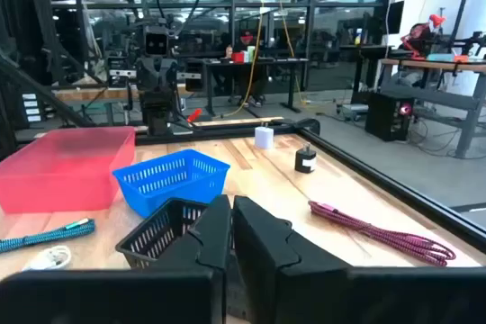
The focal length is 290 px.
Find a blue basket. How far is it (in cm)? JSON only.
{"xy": [144, 178], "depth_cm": 48.5}
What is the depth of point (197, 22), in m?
4.32
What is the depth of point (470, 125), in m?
2.74
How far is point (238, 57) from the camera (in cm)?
427.0
